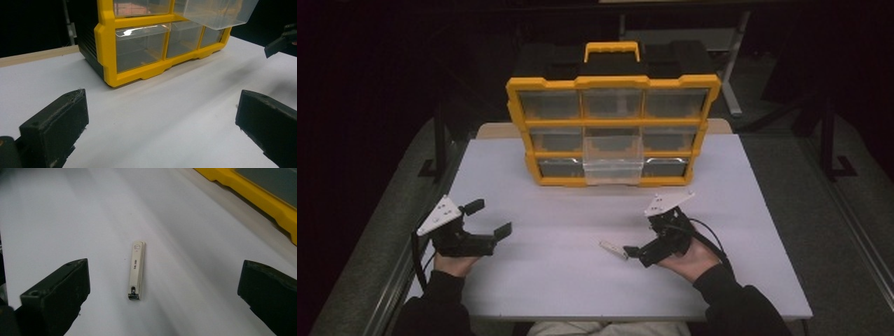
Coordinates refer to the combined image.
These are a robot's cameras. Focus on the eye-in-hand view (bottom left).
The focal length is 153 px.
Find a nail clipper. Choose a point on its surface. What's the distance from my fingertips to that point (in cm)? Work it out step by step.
Where the fingertips would meet: pixel (160, 263), depth ≈ 11.2 cm
Nail clipper: pixel (136, 270), depth ≈ 16.1 cm
Ahead = object depth − fingertip depth = 16.1 − 11.2 = 4.9 cm
Right of the fingertips ≈ -2.1 cm
Down from the fingertips ≈ 1.1 cm
Straight-line distance = √(ahead² + right² + down²) = √(4.9² + (-2.1)² + 1.1²) = 5.4 cm
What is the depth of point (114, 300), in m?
0.160
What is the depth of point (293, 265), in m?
0.166
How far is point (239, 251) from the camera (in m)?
0.179
